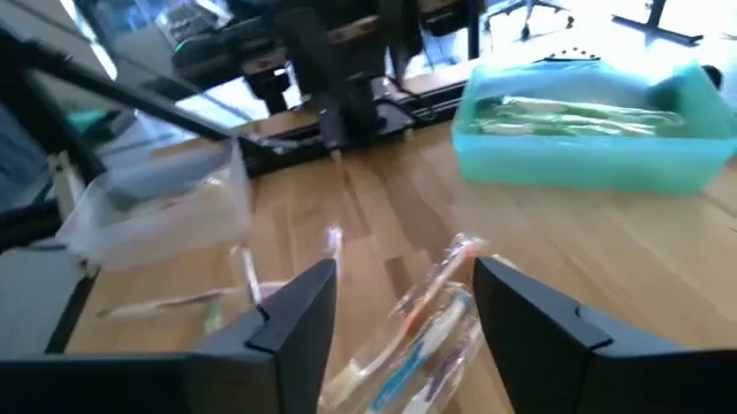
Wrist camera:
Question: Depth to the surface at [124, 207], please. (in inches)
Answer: 18.7 inches.

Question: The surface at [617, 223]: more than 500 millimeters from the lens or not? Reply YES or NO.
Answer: NO.

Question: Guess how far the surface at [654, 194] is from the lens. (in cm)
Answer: 37.0 centimeters.

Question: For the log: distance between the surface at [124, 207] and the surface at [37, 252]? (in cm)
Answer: 13.5 centimeters.

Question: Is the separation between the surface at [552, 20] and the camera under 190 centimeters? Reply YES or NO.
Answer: NO.

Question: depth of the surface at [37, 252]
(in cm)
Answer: 48.3 centimeters.

